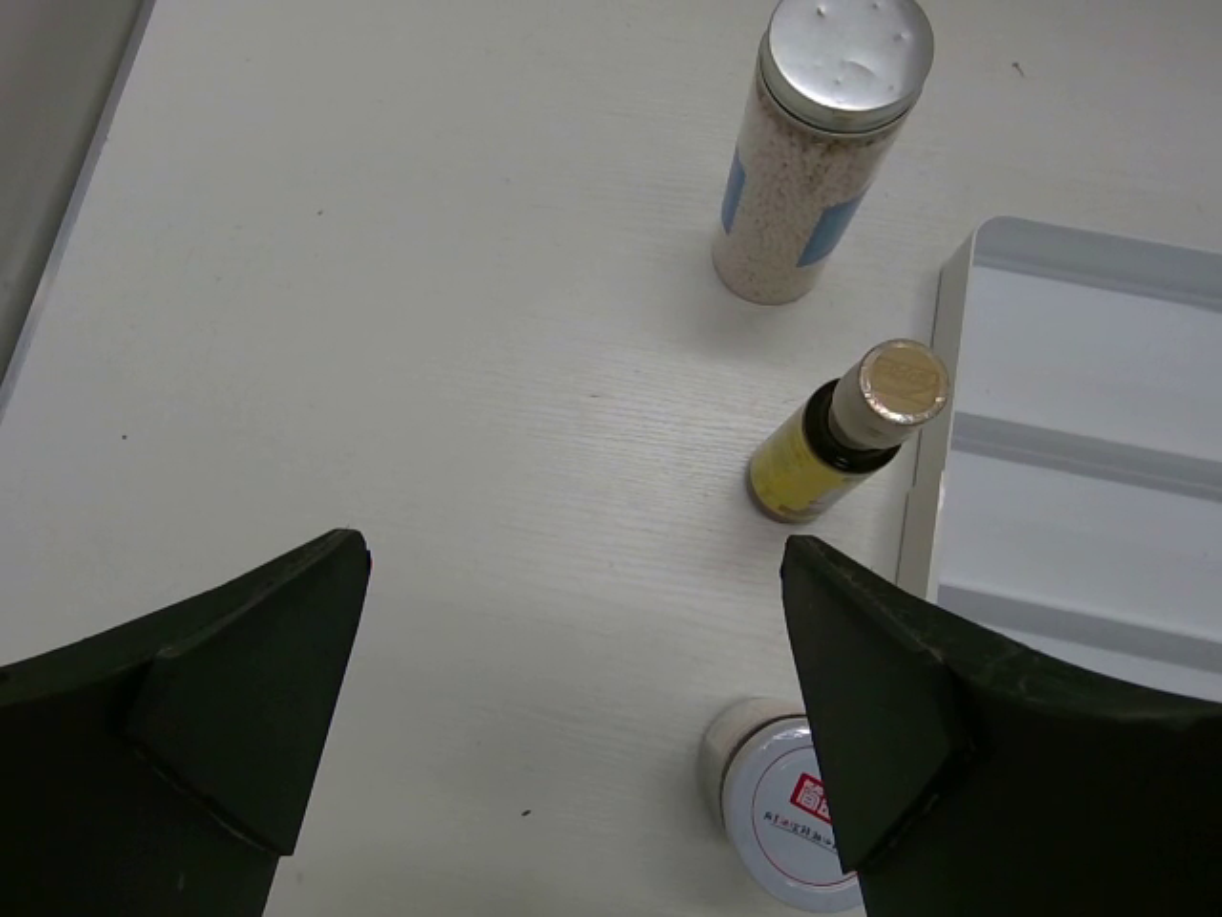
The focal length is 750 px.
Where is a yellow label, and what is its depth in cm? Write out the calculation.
Pixel: (795, 486)
Opposite edges: (769, 437), (823, 506)
Size in pixels = sqrt((823 - 769)^2 + (506 - 437)^2) = 88 px
Real size: about 3.6 cm
Depth = focal length * real size / size in pixels = 750 * 3.6 / 88 = 30.7 cm
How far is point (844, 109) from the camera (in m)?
0.253
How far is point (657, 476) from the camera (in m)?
0.372
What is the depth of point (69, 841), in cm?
7.0
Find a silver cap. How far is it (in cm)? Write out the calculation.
Pixel: (846, 65)
Opposite edges: (760, 66), (930, 66)
Size in pixels = 930 - 760 = 170 px
Real size: about 5.7 cm
Depth = focal length * real size / size in pixels = 750 * 5.7 / 170 = 25.1 cm
